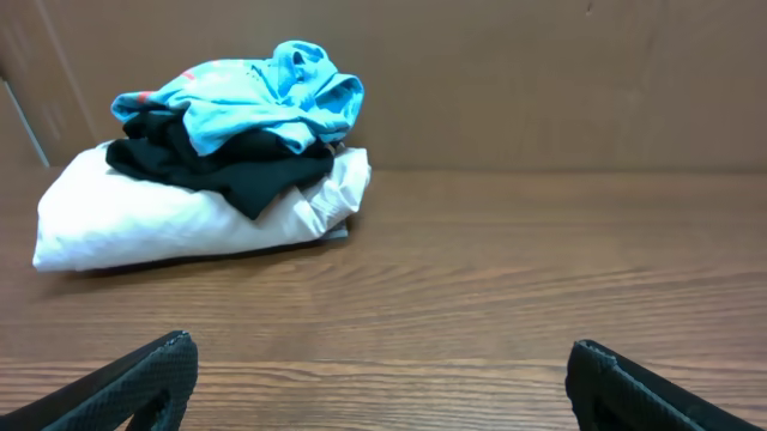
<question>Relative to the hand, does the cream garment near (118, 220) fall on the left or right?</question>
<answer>left</answer>
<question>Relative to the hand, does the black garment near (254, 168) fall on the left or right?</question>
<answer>left</answer>
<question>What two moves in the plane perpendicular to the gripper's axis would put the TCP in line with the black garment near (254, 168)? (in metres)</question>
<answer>left 0.12m, then down 0.05m</answer>
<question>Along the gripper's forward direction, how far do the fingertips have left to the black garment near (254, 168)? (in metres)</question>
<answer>0.28m</answer>
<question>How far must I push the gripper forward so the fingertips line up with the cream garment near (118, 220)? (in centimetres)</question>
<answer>23cm</answer>
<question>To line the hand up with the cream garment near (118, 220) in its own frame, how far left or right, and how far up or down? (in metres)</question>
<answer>left 0.24m, then down 0.08m</answer>
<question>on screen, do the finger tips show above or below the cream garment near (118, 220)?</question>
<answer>below</answer>
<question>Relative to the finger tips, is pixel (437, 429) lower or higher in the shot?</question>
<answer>lower</answer>
